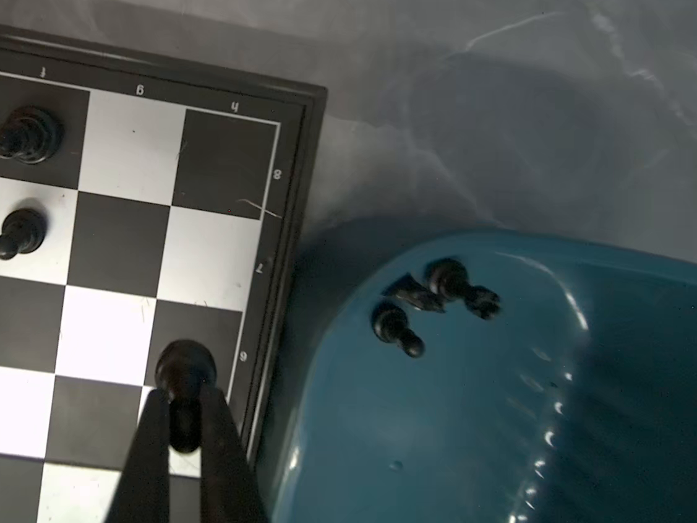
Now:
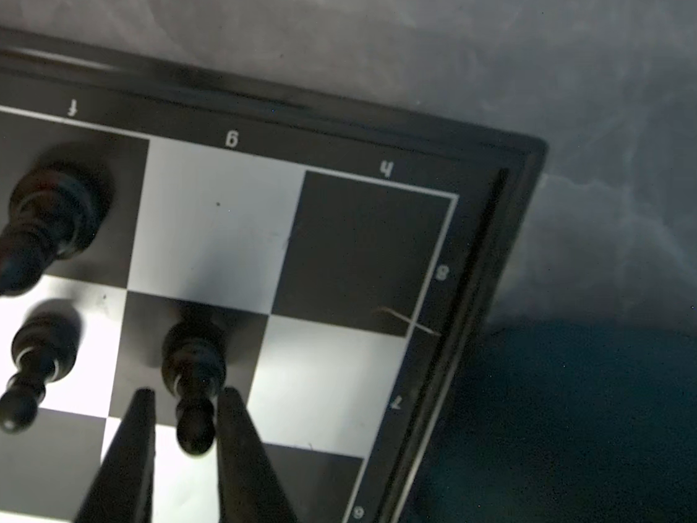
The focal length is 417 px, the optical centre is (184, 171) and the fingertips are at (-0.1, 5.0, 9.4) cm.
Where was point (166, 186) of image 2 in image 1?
[101, 121]
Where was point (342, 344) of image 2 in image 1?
[219, 226]
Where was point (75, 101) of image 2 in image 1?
[45, 68]
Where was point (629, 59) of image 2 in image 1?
[393, 46]
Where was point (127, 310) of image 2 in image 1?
[78, 205]
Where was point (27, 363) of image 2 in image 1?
[13, 230]
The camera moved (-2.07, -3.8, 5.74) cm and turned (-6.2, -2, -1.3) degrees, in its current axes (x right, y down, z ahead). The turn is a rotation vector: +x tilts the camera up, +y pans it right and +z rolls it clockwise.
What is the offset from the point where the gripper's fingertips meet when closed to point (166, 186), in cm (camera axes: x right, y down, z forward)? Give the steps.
In image 1: (101, 121)
Lens distortion: small
With the camera's turn undone = (101, 121) rotated by (6.2, 2, 1.3) degrees = (116, 73)
Parallax in y = 73 - 186 = -113 px
Pixels from centre = 73 - 171 = -98 px
Depth = (focal length · move down - pixels from centre · move ahead) / parallax = (417 · (-3.8) - (-98) · 5.74) / (-113) = (-1584.6 - (-562.52)) / (-113) = -1022.08 / (-113) = 9.0 cm
Right of the camera = (x - centre x) · depth / focal length = (166 - 184) · 9.0 / 417 = -0.4 cm
Down from the camera = (y - centre y) · depth / focal length = (186 - 171) · 9.0 / 417 = 0.3 cm
Offset = (right, down, depth) - fingertips = (-0.4, 0.3, 9.0) - (-0.1, 5.0, 9.4) = (-0.3, -4.7, -0.4) cm
Between the fingers? no
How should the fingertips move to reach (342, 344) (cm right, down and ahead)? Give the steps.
In image 1: (219, 226)
Lens distortion: small
With the camera's turn undone = (219, 226) rotated by (6.2, 2, 1.3) degrees = (233, 182)
Parallax in y = 182 - 344 = -162 px
Pixels from centre = 182 - 171 = 11 px
Depth = (focal length · move down - pixels from centre · move ahead) / parallax = (417 · (-3.8) - 11 · 5.74) / (-162) = (-1584.6 - 63.14) / (-162) = -1647.74 / (-162) = 10.2 cm
Right of the camera ≈ 3.8 cm
Down from the camera ≈ 3.9 cm
Offset = (right, down, depth) - fingertips = (3.8, 3.9, 10.2) - (-0.1, 5.0, 9.4) = (3.9, -1.1, 0.8) cm
Between the fingers? maybe
